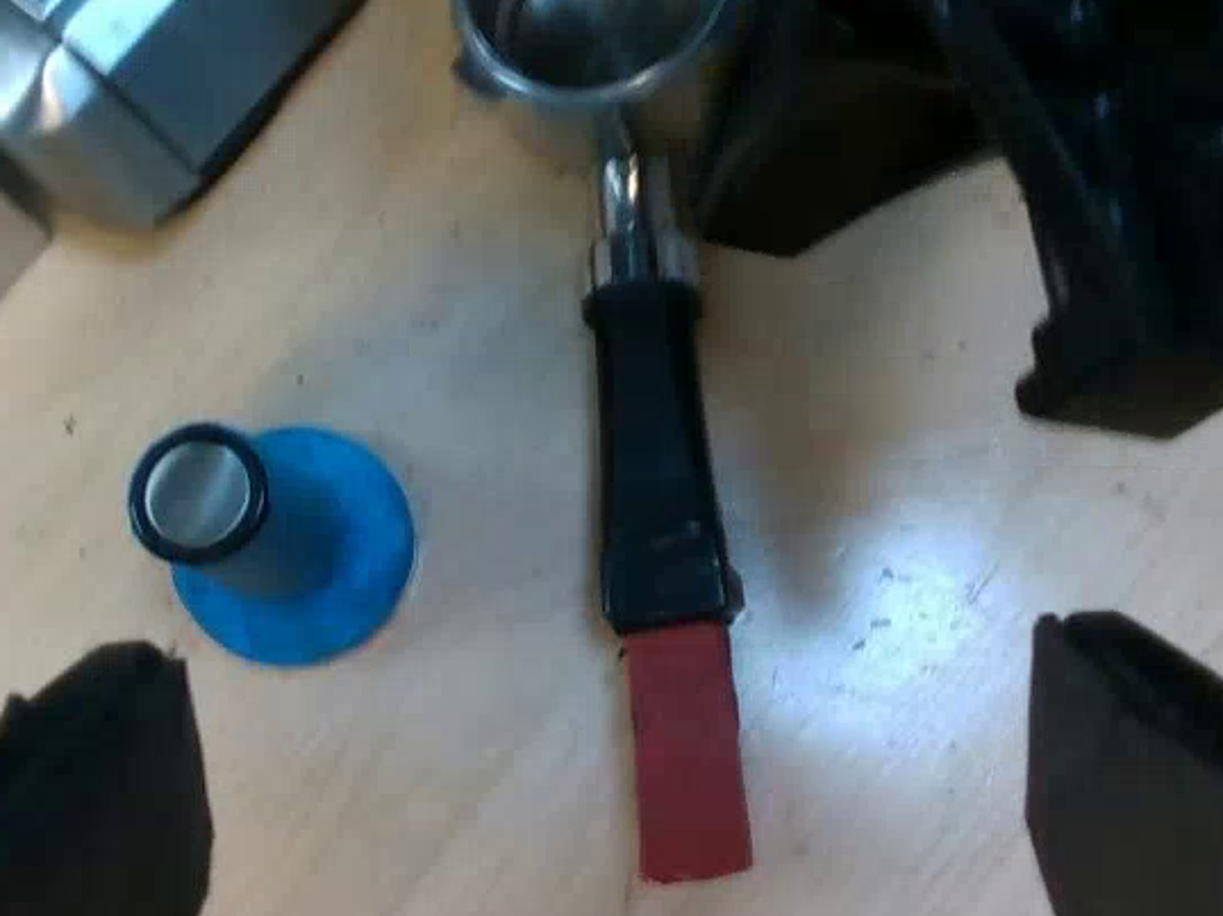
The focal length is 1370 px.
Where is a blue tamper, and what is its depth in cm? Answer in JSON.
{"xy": [271, 542], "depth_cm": 23.8}
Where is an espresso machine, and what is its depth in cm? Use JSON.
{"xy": [169, 7], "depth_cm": 27.2}
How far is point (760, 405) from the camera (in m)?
0.298
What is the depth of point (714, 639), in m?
0.262
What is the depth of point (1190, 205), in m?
0.142
